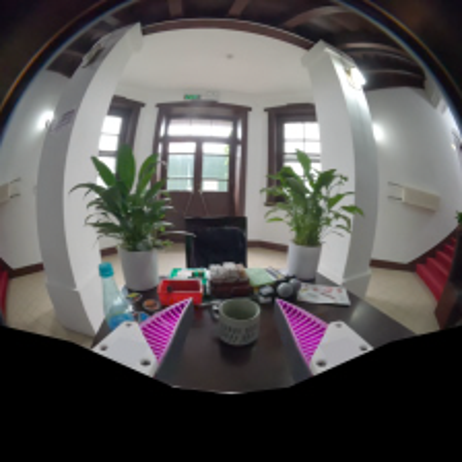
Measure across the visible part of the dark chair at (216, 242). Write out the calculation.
Physical size: about 37.4 cm
Edge pixels: (186, 242), (246, 242)
Size in pixels = 246 - 186 = 60 px
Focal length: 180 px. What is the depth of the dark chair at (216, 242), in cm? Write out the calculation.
Depth = focal length * physical size / size in pixels = 180 * 37.4 / 60 = 112.2 cm
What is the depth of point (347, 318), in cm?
42.0
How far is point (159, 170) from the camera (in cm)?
311.4
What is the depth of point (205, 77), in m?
2.25
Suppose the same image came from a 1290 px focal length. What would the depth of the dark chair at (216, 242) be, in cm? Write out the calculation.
Depth = focal length * physical size / size in pixels = 1290 * 37.4 / 60 = 804.1 cm
